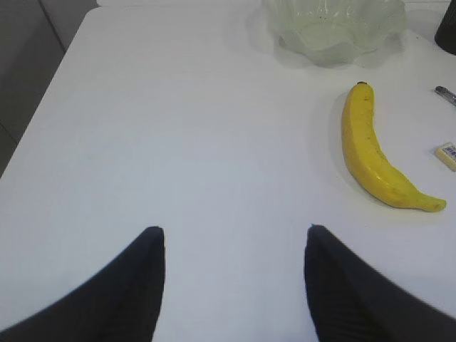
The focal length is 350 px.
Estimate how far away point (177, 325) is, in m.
0.316
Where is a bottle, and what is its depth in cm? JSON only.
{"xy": [445, 35], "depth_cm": 54.6}
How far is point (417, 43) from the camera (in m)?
0.568
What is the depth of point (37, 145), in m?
0.459
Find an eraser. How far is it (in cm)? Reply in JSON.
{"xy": [444, 153], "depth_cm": 41.5}
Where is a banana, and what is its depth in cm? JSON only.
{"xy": [368, 164], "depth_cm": 37.8}
